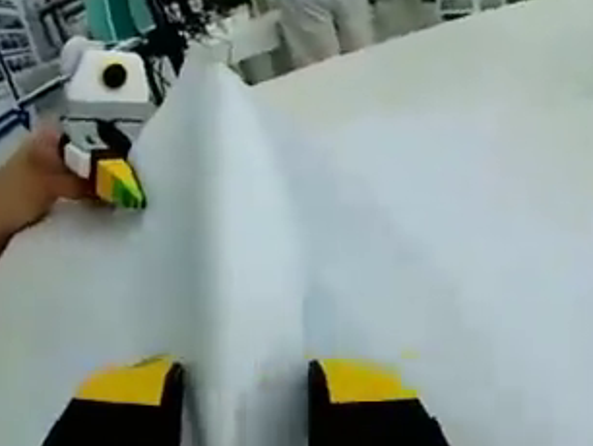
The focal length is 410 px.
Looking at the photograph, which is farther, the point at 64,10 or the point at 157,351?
the point at 64,10

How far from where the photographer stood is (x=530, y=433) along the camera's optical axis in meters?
0.106

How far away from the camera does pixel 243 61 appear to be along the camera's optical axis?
1.955 m

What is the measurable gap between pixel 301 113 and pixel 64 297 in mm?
305

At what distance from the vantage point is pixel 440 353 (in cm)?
14.6

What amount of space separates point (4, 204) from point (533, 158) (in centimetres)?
50.2

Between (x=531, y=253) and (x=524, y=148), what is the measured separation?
0.352 ft

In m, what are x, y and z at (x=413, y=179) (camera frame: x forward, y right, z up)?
(0.257, 0.077, 0.027)

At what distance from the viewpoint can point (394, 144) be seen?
30.7 centimetres

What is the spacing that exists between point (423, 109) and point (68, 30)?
5.477 meters

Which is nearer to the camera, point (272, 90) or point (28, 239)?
point (28, 239)

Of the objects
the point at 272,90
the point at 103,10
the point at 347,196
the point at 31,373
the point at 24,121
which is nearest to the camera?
the point at 31,373

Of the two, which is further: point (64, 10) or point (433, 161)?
point (64, 10)

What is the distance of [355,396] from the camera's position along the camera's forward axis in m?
0.093

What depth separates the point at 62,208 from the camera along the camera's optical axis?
407 millimetres

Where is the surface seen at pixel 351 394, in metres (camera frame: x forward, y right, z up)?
(0.094, 0.014, -0.042)

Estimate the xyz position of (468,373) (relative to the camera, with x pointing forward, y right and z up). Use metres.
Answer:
(0.135, 0.064, -0.056)

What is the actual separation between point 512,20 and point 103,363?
73.9 cm

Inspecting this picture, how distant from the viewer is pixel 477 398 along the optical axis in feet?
0.408

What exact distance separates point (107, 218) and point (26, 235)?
0.398 feet

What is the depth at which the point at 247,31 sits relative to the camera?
1847 mm

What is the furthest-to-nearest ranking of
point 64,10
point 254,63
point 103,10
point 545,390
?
1. point 64,10
2. point 254,63
3. point 103,10
4. point 545,390

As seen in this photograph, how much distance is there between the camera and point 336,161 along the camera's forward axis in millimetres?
310
